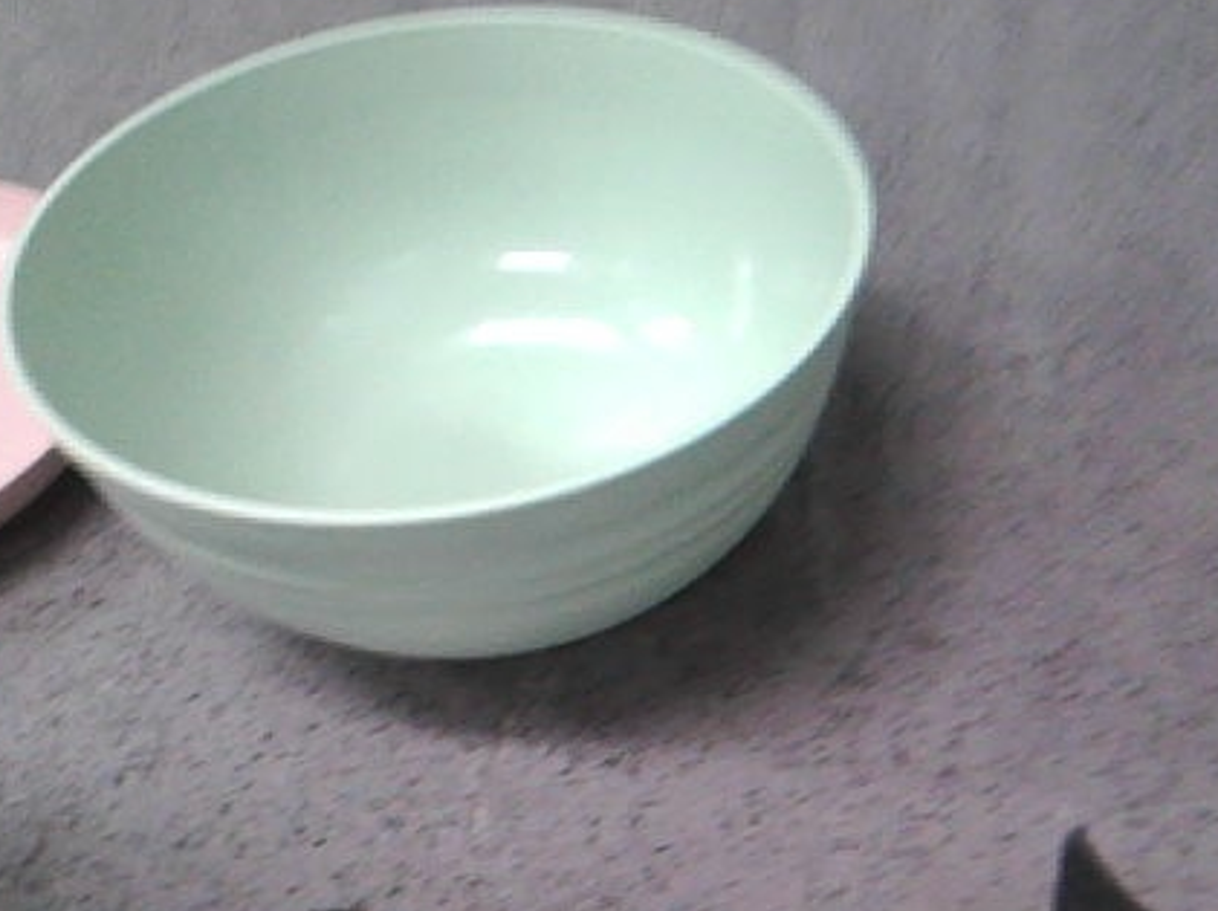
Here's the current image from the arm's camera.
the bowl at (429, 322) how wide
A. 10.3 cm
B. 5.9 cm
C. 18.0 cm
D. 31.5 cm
C. 18.0 cm
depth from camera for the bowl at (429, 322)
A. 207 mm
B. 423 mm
B. 423 mm
